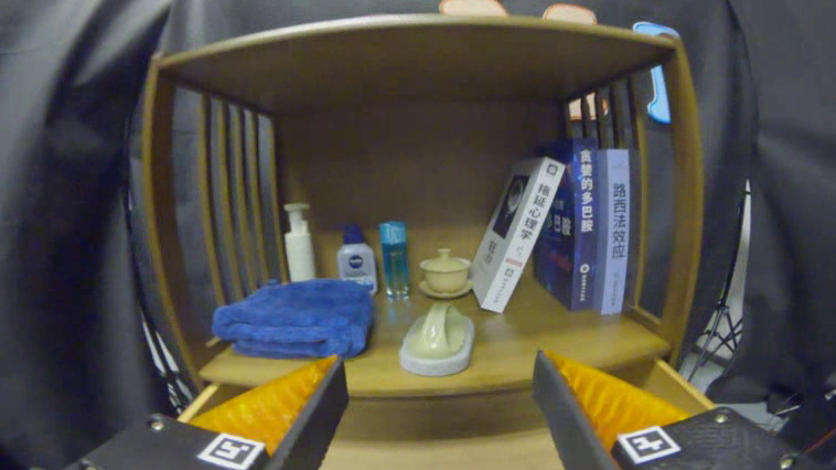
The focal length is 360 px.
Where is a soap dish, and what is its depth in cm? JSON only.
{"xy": [437, 340], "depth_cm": 34.9}
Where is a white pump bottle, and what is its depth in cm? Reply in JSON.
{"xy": [299, 243], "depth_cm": 56.6}
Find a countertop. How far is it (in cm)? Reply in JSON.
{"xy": [522, 342], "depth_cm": 40.1}
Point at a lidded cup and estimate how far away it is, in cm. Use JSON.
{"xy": [446, 271], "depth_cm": 54.2}
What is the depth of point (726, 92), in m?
0.681
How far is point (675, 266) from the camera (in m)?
0.335
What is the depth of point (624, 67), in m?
0.372
